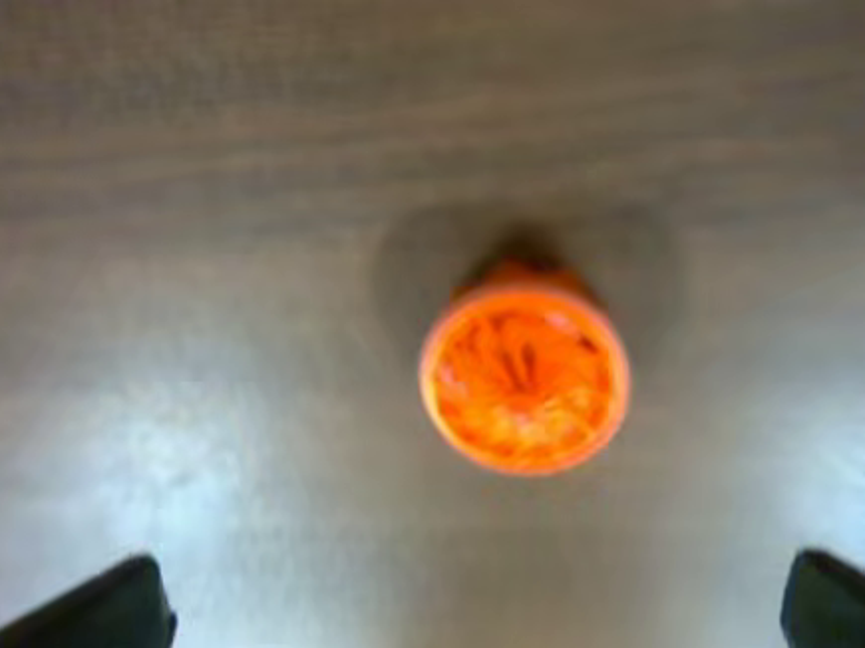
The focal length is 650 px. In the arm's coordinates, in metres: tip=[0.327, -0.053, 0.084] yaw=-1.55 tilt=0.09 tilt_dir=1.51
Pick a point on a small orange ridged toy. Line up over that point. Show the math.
Small orange ridged toy: pixel (523, 358)
Spot straight below the gripper: (506, 371)
Gap right in the image ≈ 0.005 m
Gap up in the image ≈ 0.003 m
Image right, in the arm's axes = (cos(yaw), sin(yaw)) = (cos(-1.55), sin(-1.55)) = (0.021, -1.000)
Image up, in the arm's axes = (-sin(yaw), cos(yaw)) = (1.000, 0.021)
Move = gap right × image right + gap up × image up = 0.005 × (0.021, -1.000) + 0.003 × (1.000, 0.021) = (0.003, -0.005) m
Target = tip + move = (0.327, -0.053) + (0.003, -0.005) = (0.330, -0.058) m
Distance to move = √(0.003² + (-0.005)²) = 0.006 m
Lined up before moving (within 0.02 m)? 0.006 < 0.02, so yes
